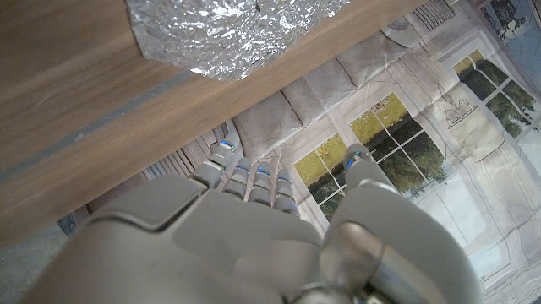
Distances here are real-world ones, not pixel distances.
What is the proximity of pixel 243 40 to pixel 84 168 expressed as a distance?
312mm

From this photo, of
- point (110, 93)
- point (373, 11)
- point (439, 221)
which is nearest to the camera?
point (110, 93)

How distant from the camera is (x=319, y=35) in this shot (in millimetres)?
368

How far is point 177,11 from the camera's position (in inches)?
6.30

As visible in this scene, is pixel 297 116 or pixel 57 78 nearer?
pixel 57 78

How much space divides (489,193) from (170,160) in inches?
33.12

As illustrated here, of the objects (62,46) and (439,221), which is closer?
(62,46)

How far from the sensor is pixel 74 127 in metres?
0.212

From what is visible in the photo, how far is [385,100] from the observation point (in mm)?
524

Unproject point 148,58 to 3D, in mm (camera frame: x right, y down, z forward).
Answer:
(-124, -91, 186)

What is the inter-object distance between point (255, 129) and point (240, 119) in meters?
0.049

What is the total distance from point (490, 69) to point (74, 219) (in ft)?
3.885

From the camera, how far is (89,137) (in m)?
0.240

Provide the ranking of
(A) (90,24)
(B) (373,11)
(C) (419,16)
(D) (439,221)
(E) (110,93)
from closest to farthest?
(A) (90,24), (E) (110,93), (B) (373,11), (D) (439,221), (C) (419,16)

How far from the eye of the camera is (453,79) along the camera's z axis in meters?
0.531

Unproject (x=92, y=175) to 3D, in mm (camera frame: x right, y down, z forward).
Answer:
(-328, 28, 340)

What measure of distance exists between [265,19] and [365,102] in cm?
40.2

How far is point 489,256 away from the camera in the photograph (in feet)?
1.653

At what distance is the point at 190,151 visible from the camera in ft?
1.635

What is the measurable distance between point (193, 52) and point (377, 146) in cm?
49.0

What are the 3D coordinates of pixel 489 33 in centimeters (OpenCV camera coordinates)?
(67.0, -36.0, 58.5)

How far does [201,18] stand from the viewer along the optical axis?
0.179 meters
